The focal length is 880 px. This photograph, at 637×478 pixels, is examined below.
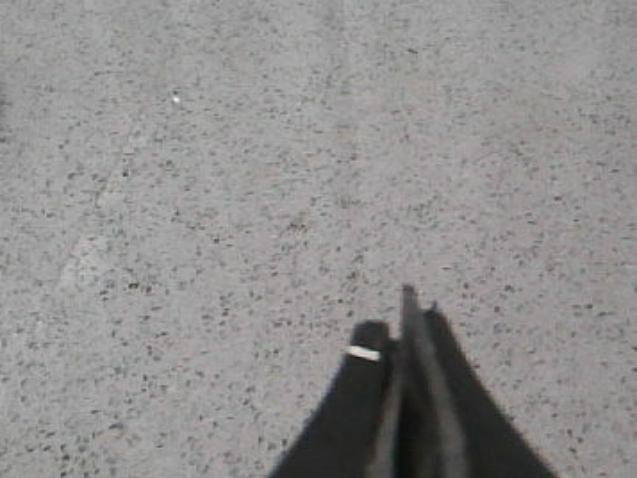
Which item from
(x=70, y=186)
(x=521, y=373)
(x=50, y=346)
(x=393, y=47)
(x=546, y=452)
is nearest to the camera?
(x=546, y=452)

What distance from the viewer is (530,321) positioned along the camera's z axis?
0.30 m

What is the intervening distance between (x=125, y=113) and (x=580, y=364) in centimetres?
23.5

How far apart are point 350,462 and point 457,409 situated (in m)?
0.01

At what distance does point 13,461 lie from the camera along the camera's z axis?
28.3cm

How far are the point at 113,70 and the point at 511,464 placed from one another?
0.39 meters

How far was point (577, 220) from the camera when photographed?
0.33 m

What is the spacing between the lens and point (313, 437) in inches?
3.41

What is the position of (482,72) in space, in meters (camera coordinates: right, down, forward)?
(0.078, -0.080, 0.411)

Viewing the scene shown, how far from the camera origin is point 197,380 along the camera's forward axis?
0.30 metres

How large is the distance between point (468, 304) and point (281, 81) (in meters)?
0.16

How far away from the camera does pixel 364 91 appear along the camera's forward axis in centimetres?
40.8

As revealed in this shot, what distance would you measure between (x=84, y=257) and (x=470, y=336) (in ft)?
0.49

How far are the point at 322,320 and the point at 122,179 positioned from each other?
118 mm

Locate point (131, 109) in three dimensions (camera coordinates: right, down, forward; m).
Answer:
(-0.086, -0.060, 0.411)

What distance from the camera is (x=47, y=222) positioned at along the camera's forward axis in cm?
35.9

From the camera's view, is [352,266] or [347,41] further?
[347,41]

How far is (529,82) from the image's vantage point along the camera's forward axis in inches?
15.83

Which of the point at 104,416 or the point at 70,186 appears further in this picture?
the point at 70,186

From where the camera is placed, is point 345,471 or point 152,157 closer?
point 345,471

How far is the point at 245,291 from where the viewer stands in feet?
1.06

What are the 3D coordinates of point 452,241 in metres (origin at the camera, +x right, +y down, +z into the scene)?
(0.051, 0.001, 0.332)

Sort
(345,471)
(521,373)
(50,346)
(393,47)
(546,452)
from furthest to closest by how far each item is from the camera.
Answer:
(393,47) → (50,346) → (521,373) → (546,452) → (345,471)
